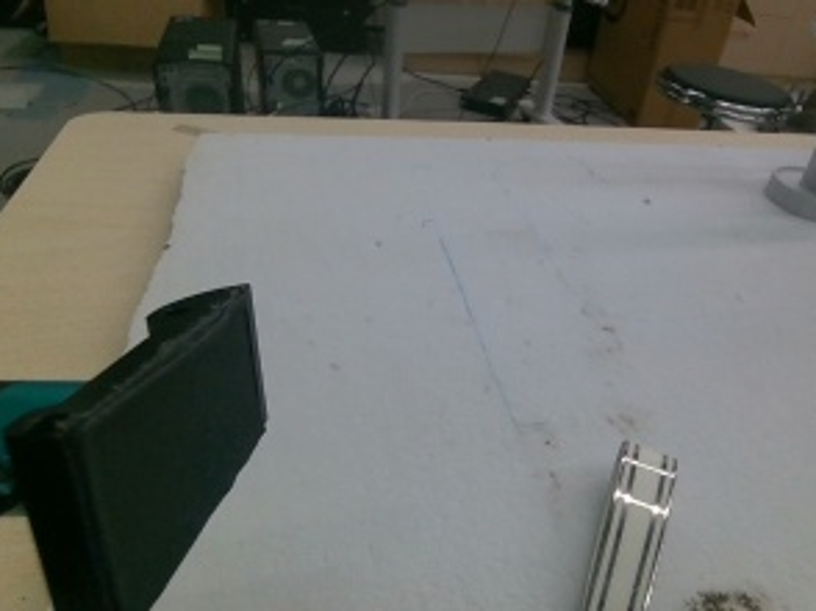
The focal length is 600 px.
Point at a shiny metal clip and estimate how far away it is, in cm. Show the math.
Position in the image: (631, 520)
Edges: (603, 525), (660, 537)
Span in the image = √((660 - 603)² + (537 - 525)²) = 58 px
Real span ≈ 1.6 cm
Depth = focal length · real span / span in the image = 600 · 1.6 / 58 = 16.6 cm
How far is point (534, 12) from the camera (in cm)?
252.8
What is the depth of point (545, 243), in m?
0.33
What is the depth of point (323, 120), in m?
0.46
